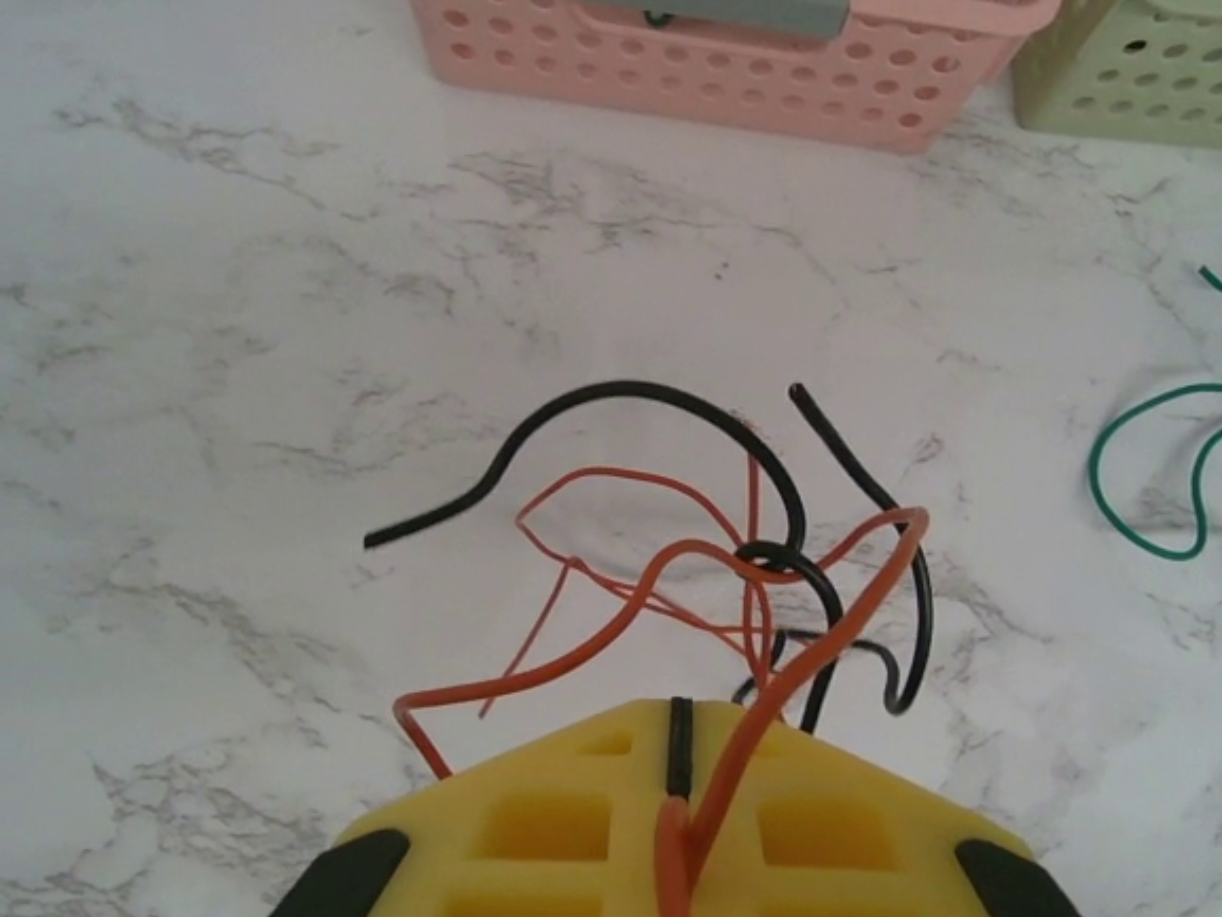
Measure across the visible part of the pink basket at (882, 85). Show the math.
Real size ≈ 19.9 cm
Edge pixels: (433, 68), (1002, 68)
Size in pixels = 1002 - 433 = 569 px
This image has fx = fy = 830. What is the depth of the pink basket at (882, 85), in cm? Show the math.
Depth = focal length × real size / size in pixels = 830 × 19.9 / 569 = 29.0 cm
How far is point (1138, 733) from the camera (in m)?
0.282
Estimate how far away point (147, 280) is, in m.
0.283
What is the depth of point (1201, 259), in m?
0.326
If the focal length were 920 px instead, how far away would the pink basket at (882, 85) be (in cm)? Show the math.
Depth = focal length × real size / size in pixels = 920 × 19.9 / 569 = 32.2 cm
